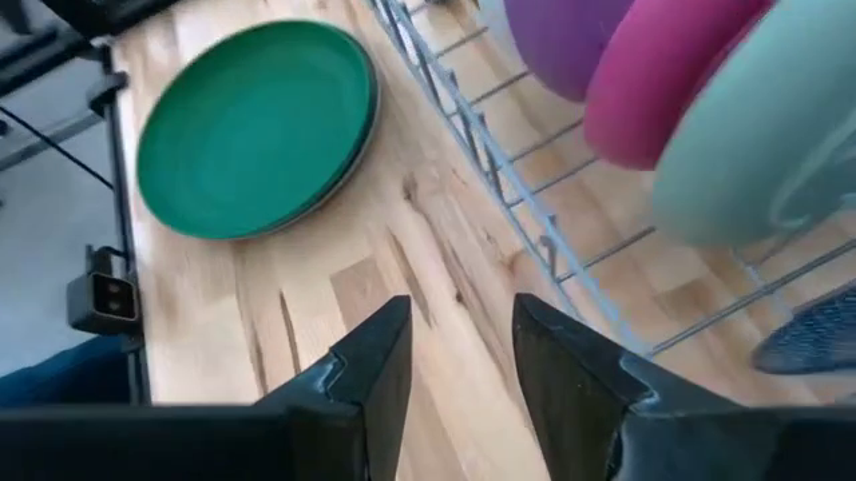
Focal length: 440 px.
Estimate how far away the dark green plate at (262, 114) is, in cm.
42.8
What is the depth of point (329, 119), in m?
0.426
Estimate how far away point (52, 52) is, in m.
0.587
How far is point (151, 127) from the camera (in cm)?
46.3
